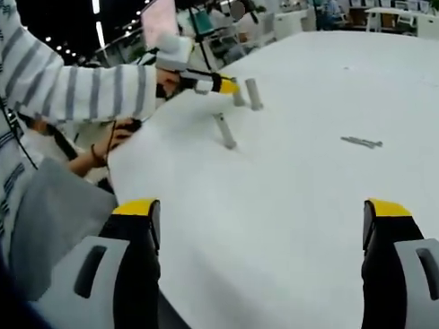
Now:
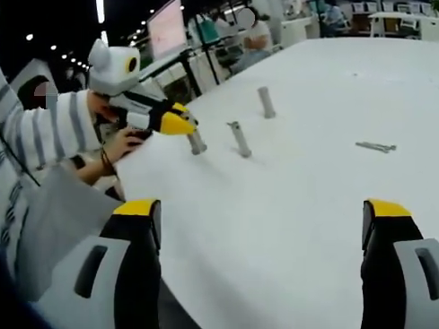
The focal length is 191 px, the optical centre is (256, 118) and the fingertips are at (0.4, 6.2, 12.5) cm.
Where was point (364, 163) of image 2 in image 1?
[351, 158]
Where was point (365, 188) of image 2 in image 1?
[353, 184]
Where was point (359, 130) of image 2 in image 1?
[347, 124]
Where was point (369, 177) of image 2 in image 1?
[356, 172]
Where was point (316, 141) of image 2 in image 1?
[302, 134]
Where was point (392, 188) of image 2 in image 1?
[381, 184]
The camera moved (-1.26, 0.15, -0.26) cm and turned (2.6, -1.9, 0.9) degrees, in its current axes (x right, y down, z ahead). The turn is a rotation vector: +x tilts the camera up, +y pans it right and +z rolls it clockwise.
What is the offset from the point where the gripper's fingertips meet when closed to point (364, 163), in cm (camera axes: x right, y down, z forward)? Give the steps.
In image 1: (351, 158)
Lens distortion: too large to triangulate
Estimated depth ≈ 21.8 cm
Right of the camera ≈ 14.4 cm
Down from the camera ≈ 5.9 cm
From the fingertips = (right, down, depth) - fingertips = (14.4, 5.9, 21.8) - (0.4, 6.2, 12.5) = (14.0, -0.3, 9.3) cm
Between the fingers? no
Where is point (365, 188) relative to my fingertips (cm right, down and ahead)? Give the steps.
In image 1: (353, 184)
Lens distortion: too large to triangulate
Estimated depth ≈ 18.6 cm
Right of the camera ≈ 12.9 cm
Down from the camera ≈ 8.2 cm
From the fingertips = (right, down, depth) - fingertips = (12.9, 8.2, 18.6) - (0.4, 6.2, 12.5) = (12.5, 2.0, 6.1) cm
Between the fingers? no
